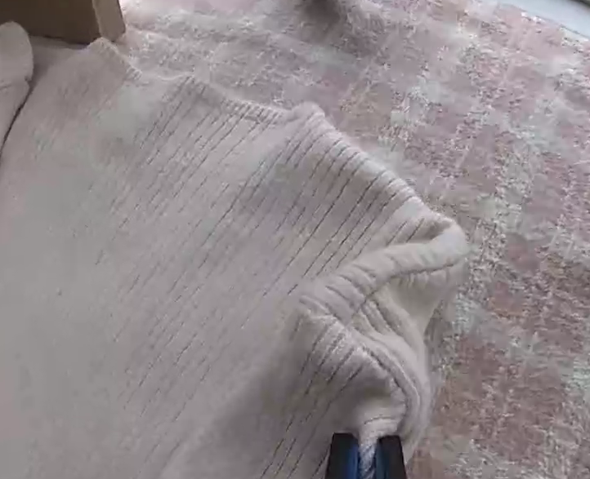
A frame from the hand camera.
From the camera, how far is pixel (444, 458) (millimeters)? Around 128 millimeters.
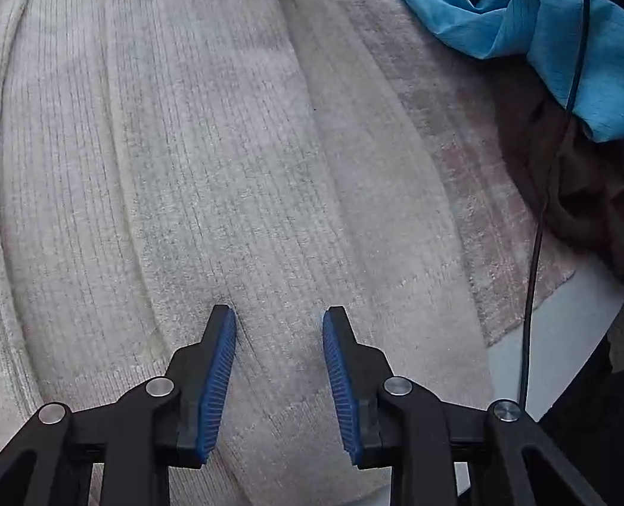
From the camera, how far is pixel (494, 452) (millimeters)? Around 61 millimeters.
